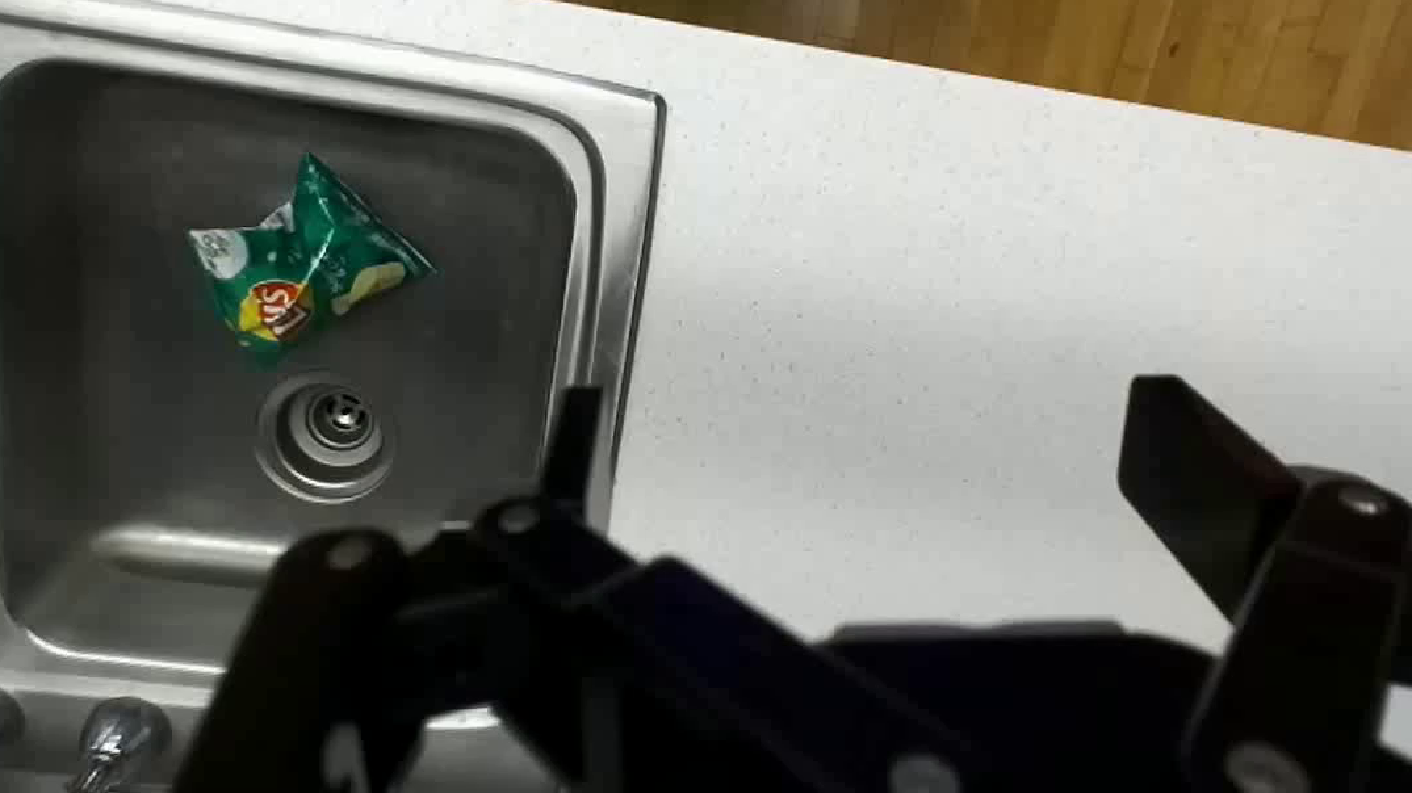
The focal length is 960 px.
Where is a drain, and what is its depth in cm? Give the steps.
Pixel: (323, 449)
Edges: (271, 393), (369, 491)
Span in pixels = sqrt((369 - 271)^2 + (491 - 393)^2) = 139 px
Real span ≈ 11.3 cm
Distance from the camera = focal length * real span / span in pixels = 960 * 11.3 / 139 = 78.0 cm
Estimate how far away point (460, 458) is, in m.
0.789
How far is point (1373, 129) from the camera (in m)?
1.512
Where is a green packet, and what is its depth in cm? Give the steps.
Pixel: (300, 265)
Edges: (219, 313), (371, 212)
Span in pixels = sqrt((371 - 219)^2 + (313 - 212)^2) = 182 px
Real span ≈ 12.4 cm
Distance from the camera = focal length * real span / span in pixels = 960 * 12.4 / 182 = 65.4 cm
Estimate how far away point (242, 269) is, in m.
0.657
